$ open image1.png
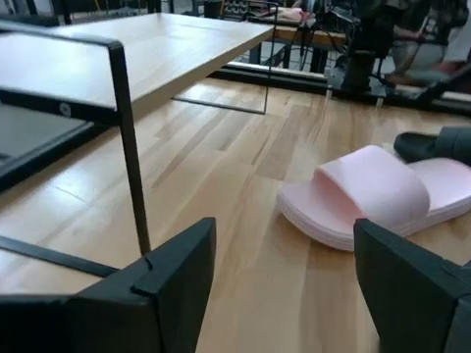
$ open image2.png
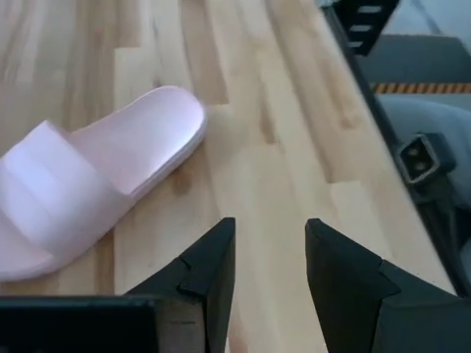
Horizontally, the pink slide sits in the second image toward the left.
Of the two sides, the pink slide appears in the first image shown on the right.
